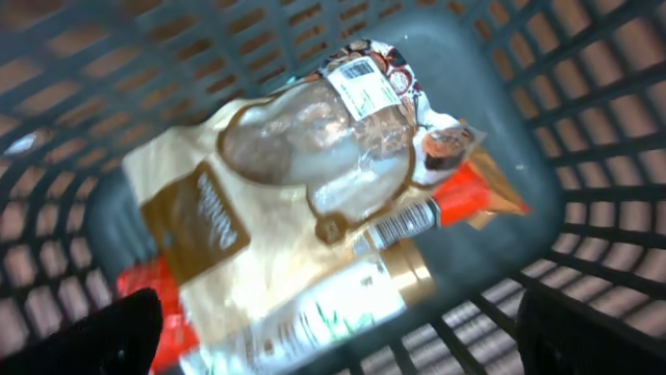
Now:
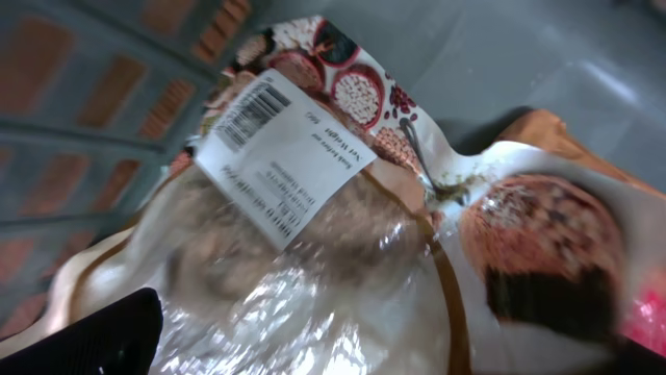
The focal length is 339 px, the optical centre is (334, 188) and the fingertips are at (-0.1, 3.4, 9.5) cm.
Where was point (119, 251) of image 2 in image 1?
[263, 105]
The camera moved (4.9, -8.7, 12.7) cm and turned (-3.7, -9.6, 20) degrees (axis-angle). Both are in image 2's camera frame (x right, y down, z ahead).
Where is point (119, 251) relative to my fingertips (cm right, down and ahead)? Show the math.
Match in image 1: (263, 105)
Lens distortion: small
Corrected for the turn = (263, 105) rotated by (3.7, 9.6, -20) degrees = (292, 104)
Shift in x = 292 - 119 = 173 px
Pixels from centre = 292 - 334 = -42 px
Depth = (focal length * move right - pixels from centre * move ahead) / shift = (339 * 4.9 - (-42) * 12.7) / 173 = (1661.1 - (-533.4)) / 173 = 2194.5 / 173 = 12.7 cm
Right of the camera ~ -8.2 cm
Down from the camera ~ 2.4 cm
From the fingertips = (right, down, depth) - fingertips = (-8.2, 2.4, 12.7) - (-0.1, 3.4, 9.5) = (-8.1, -1.0, 3.2) cm
Would closing now pinch that exact spot? no
